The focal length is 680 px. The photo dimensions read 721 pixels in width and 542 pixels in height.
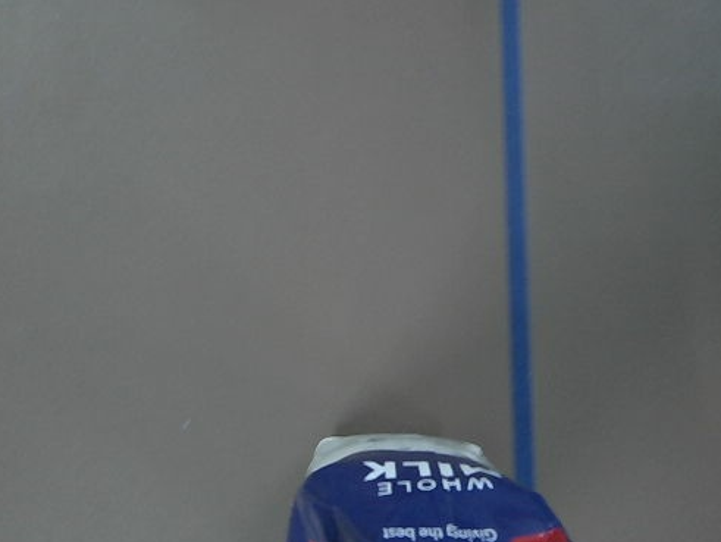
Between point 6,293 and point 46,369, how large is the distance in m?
0.042

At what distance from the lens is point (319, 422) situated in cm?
32.8

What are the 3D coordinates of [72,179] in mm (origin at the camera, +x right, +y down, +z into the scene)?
(-141, -45, 344)

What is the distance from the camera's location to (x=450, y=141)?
35.3cm

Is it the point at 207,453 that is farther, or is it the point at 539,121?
the point at 539,121

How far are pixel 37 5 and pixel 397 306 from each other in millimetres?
239

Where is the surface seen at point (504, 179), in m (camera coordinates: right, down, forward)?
(0.074, -0.047, 0.351)

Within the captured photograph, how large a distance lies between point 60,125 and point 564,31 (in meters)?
0.265

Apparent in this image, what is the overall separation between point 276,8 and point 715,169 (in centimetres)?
24.7

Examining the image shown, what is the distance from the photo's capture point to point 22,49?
1.162ft

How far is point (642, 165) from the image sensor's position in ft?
1.164

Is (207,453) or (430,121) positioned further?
(430,121)

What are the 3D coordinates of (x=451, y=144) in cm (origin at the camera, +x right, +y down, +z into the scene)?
(4.7, -6.5, 35.3)

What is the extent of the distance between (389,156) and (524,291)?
0.097 metres

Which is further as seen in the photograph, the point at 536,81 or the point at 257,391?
the point at 536,81

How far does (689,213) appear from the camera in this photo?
35.1cm

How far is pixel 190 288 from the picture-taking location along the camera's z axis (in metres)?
0.337

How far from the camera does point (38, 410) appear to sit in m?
0.326

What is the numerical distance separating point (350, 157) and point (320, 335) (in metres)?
0.092

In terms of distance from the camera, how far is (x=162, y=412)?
1.073ft

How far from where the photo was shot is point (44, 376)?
0.328 metres
